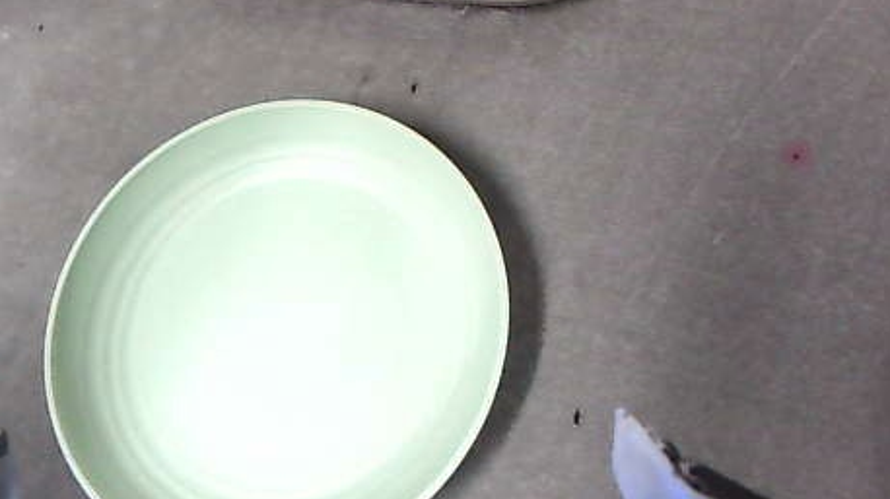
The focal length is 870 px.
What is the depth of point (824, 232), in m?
0.327
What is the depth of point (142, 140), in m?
0.431
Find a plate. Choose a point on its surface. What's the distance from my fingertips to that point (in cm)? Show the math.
Where the fingertips would meet: at (323, 453), depth ≈ 13.4 cm
Plate: at (276, 334), depth ≈ 37.4 cm
Ahead = object depth - fingertip depth = 37.4 - 13.4 = 24.0 cm
Right of the fingertips ≈ -2.0 cm
Down from the fingertips ≈ -0.4 cm
Total distance = √(ahead² + right² + down²) = √(24.0² + (-2.0)² + (-0.4)²) = 24.1 cm
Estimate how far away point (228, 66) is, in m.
0.431
